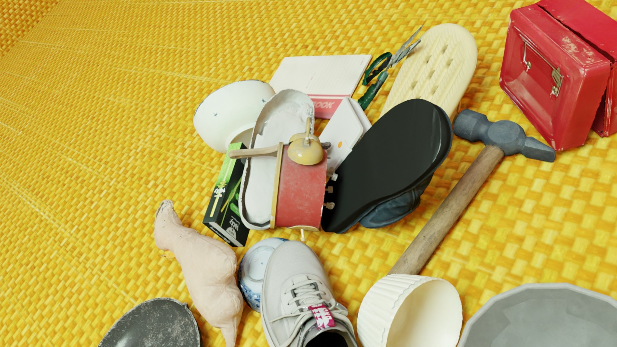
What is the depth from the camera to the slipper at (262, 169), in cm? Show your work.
Edges: (302, 92), (242, 221)
Real span across the line of sight ≈ 22.7 cm
Span in the image = √((302 - 242)² + (221 - 92)²) = 142 px
Focal length ≈ 440 px
Depth = focal length × real span / span in the image = 440 × 22.7 / 142 = 70.3 cm
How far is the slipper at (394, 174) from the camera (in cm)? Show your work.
Edges: (437, 105), (338, 233)
Real span across the line of sight ≈ 20.1 cm
Span in the image = √((437 - 338)² + (233 - 105)²) = 162 px
Depth = focal length × real span / span in the image = 440 × 20.1 / 162 = 54.6 cm
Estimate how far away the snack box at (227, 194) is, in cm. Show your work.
Edges: (230, 144), (234, 246)
Real span across the line of sight ≈ 16.4 cm
Span in the image = √((234 - 230)² + (246 - 144)²) = 102 px
Depth = focal length × real span / span in the image = 440 × 16.4 / 102 = 70.7 cm
